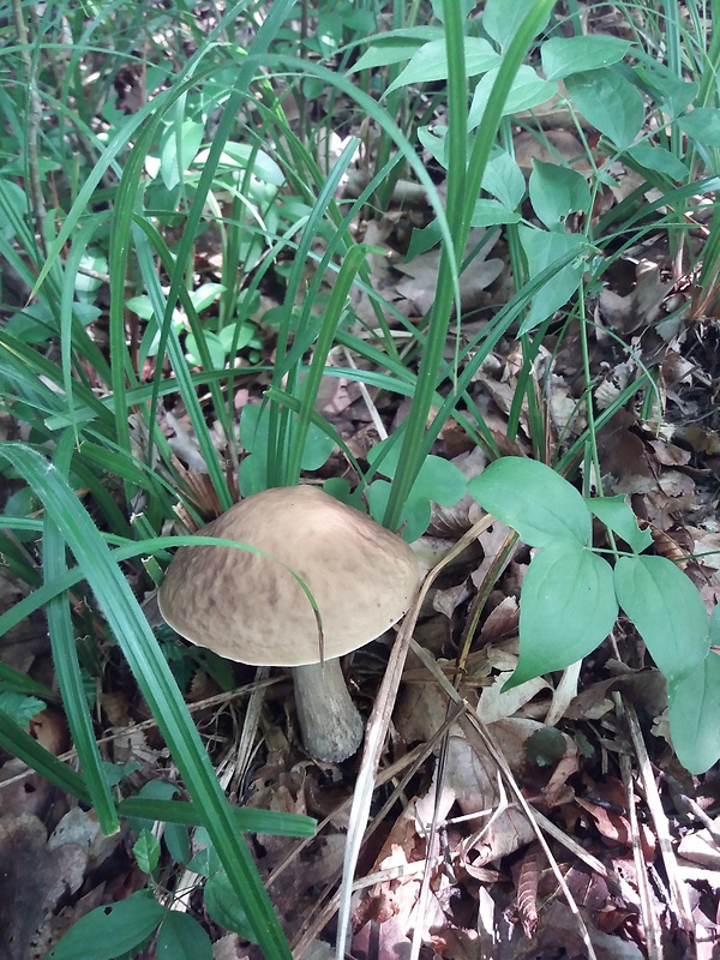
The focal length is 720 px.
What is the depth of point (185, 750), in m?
0.225
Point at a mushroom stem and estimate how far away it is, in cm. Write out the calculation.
Pixel: (327, 712)
Edge pixels: (313, 664), (340, 761)
Size in the image = sqrt((340 - 313)**2 + (761 - 664)**2) = 101 px
True size ~ 4.7 cm
Depth = focal length * true size / size in the image = 720 * 4.7 / 101 = 33.5 cm
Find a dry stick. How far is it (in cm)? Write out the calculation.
Pixel: (659, 820)
Edge pixels: (616, 693), (690, 940)
Size in the image = sqrt((690 - 616)**2 + (940 - 693)**2) = 258 px
True size ~ 11.0 cm
Depth = focal length * true size / size in the image = 720 * 11.0 / 258 = 30.7 cm
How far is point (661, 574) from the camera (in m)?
0.230
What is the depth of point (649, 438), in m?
0.397
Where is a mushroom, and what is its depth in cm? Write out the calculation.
Pixel: (280, 604)
Edge pixels: (222, 515), (361, 738)
Size in the image = sqrt((361 - 222)**2 + (738 - 515)**2) = 263 px
True size ~ 9.8 cm
Depth = focal length * true size / size in the image = 720 * 9.8 / 263 = 26.8 cm
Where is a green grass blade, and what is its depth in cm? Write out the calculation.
Pixel: (71, 667)
Edge pixels: (64, 437), (107, 833)
Size in the image = sqrt((107 - 64)**2 + (833 - 437)**2) = 398 px
True size ~ 14.3 cm
Depth = focal length * true size / size in the image = 720 * 14.3 / 398 = 25.9 cm
